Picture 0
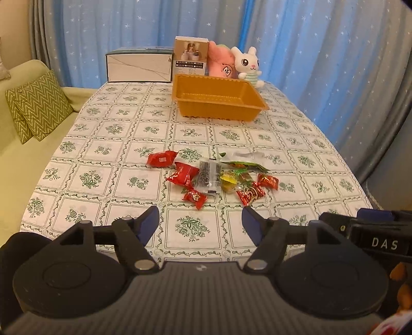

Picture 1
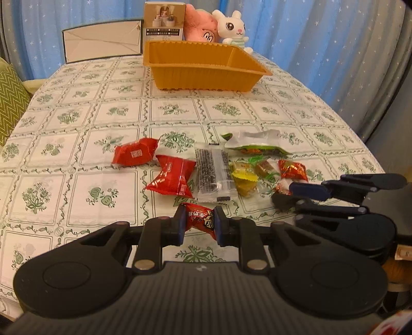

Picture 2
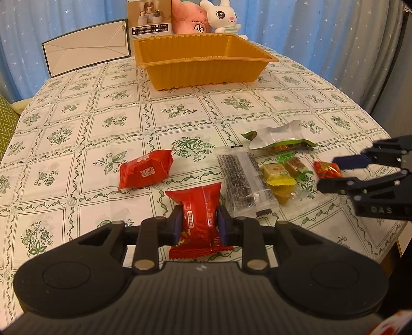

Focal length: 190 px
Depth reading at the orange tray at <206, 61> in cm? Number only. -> 29.2
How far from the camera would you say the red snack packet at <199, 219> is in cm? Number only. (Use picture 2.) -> 13.5
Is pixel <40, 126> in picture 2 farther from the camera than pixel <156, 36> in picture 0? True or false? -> False.
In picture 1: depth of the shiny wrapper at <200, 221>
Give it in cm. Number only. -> 13.3
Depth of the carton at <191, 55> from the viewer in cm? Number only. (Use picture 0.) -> 67.2
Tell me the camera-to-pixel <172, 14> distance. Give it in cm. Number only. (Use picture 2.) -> 46.4
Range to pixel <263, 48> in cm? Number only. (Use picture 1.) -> 81.3
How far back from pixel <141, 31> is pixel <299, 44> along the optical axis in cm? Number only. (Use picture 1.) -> 28.4
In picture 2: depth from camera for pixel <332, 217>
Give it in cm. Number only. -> 17.3
